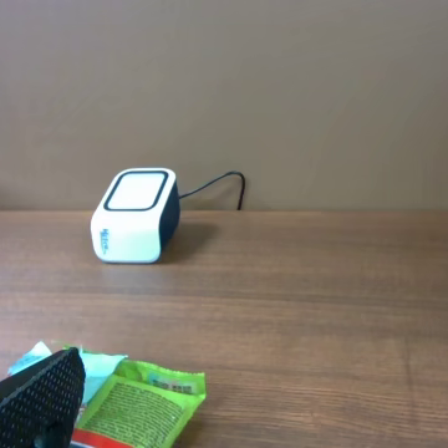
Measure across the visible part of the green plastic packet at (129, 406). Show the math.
Real span ≈ 6.4 cm
Edge pixels: (93, 399), (189, 418)
Apparent span = sqrt((189 - 93)^2 + (418 - 399)^2) = 98 px
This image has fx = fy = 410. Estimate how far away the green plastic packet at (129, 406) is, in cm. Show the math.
Depth = focal length * real span / apparent span = 410 * 6.4 / 98 = 26.8 cm
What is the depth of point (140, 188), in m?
0.533
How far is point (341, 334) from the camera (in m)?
0.374
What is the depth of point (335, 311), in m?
0.404
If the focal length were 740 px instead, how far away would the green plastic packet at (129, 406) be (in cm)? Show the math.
Depth = focal length * real span / apparent span = 740 * 6.4 / 98 = 48.3 cm
